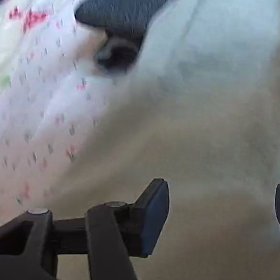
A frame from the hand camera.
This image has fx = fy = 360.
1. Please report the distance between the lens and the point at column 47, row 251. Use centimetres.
8.6 cm
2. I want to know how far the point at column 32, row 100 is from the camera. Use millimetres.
435 mm
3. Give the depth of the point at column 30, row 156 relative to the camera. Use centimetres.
35.2 cm
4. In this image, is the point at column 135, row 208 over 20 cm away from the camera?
no
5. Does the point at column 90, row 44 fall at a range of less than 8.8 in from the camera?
no
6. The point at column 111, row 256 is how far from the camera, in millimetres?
78 mm
